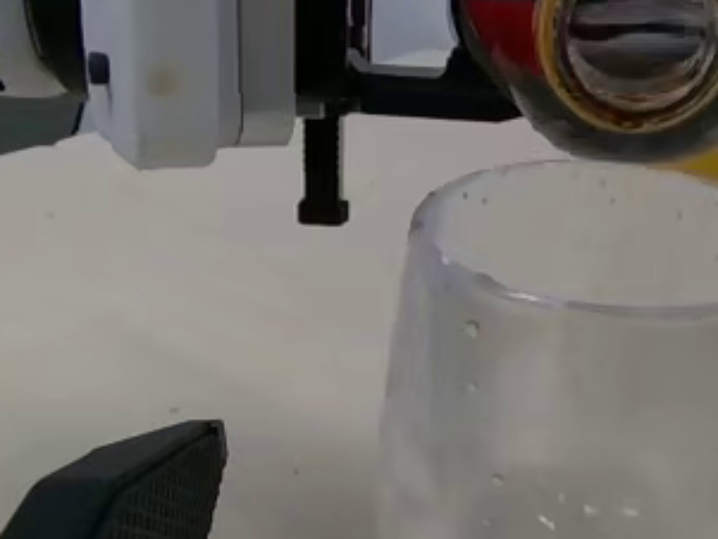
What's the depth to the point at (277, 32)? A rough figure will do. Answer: 20 centimetres.
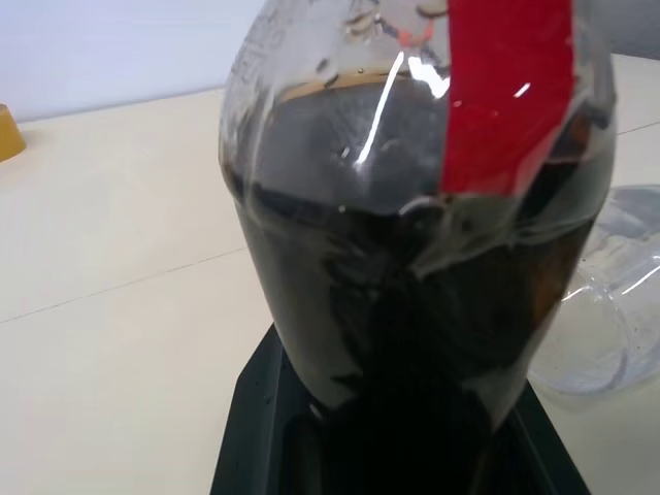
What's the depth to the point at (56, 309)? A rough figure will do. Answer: 23 centimetres.
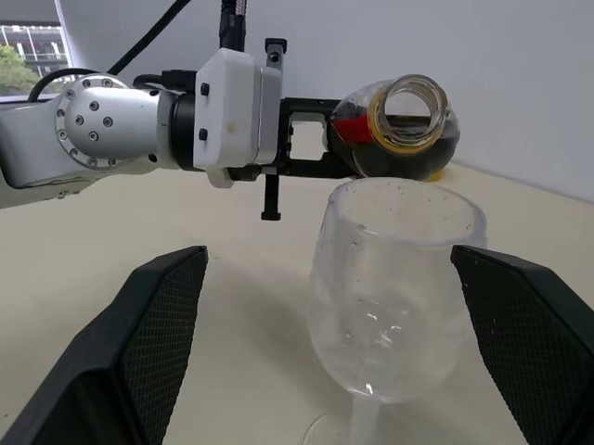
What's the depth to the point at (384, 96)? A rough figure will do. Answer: 18 centimetres.
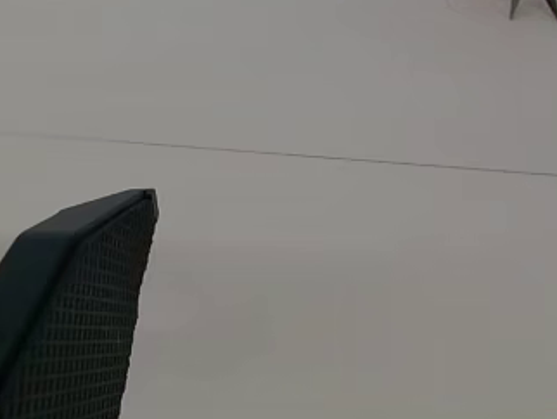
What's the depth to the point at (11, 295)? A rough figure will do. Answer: 7 centimetres.
